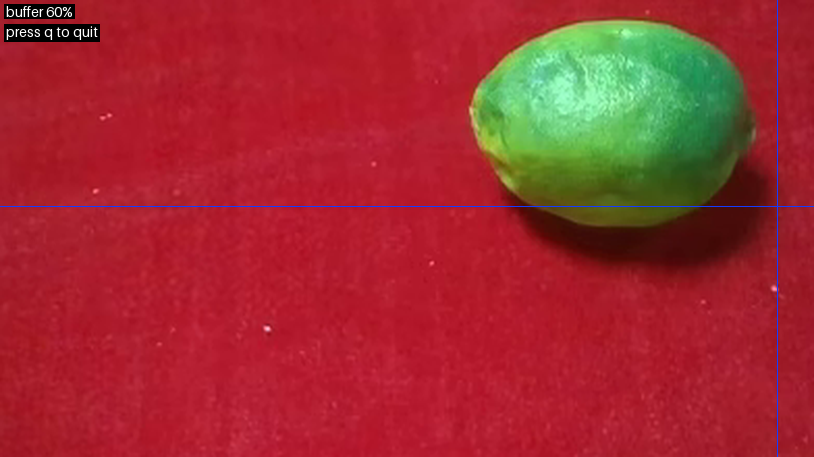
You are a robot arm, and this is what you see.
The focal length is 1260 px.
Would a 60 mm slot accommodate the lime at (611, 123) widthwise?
no
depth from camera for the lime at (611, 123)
It's roughly 357 mm from the lens.
